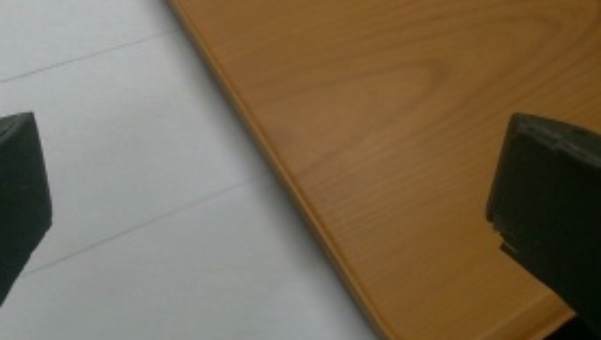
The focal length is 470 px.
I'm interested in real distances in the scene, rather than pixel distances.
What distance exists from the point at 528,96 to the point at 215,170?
17.1cm

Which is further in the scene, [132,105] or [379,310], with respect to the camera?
[132,105]

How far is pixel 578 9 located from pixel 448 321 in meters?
0.22

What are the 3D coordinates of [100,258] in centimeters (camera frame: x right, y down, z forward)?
(-7.9, 3.5, 17.7)

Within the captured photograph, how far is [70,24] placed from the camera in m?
0.23

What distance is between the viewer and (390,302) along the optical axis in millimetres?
195

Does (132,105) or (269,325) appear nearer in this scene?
(269,325)

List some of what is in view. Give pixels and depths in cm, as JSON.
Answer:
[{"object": "wooden tray", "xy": [429, 46], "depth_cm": 26.6}]

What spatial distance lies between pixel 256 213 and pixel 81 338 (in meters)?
0.09

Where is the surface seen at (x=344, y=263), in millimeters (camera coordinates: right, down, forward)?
(17, 37, 190)

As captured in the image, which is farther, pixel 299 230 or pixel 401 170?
pixel 401 170

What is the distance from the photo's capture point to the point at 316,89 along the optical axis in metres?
0.24

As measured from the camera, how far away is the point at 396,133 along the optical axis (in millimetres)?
234

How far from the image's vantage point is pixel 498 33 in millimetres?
282

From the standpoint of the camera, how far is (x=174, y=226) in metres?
0.19

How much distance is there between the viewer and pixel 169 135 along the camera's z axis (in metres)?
0.21

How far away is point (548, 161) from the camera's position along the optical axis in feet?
0.27

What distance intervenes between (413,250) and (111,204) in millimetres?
130
